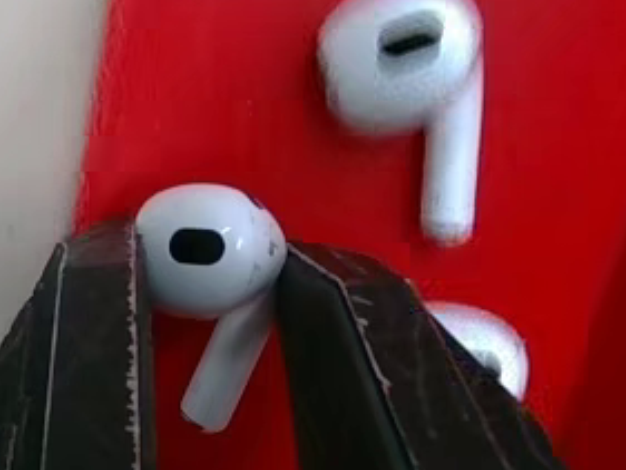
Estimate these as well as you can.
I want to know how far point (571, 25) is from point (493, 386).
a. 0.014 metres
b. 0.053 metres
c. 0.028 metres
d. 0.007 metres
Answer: b
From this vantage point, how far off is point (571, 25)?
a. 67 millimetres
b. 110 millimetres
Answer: b
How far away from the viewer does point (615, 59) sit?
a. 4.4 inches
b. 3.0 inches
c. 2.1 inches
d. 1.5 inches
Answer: a
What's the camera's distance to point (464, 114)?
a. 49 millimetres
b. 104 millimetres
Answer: b
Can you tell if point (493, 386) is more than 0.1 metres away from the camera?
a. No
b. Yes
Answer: a
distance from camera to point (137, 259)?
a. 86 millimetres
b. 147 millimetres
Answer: a
